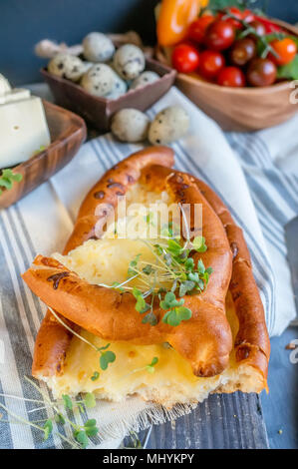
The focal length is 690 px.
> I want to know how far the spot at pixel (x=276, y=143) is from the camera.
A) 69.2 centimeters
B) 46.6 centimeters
A
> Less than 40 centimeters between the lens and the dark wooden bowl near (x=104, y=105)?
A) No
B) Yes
A
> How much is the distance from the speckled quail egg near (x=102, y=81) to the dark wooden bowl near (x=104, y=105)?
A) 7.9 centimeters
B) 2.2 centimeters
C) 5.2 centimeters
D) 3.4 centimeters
B
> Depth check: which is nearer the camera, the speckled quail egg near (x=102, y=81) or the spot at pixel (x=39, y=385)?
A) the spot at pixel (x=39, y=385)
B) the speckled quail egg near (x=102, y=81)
A
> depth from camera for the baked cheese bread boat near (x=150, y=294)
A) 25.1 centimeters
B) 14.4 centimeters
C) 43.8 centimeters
C
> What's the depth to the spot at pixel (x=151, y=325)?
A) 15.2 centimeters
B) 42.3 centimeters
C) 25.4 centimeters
B
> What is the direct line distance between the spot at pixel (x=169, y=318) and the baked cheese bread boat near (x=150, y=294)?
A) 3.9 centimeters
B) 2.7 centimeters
B
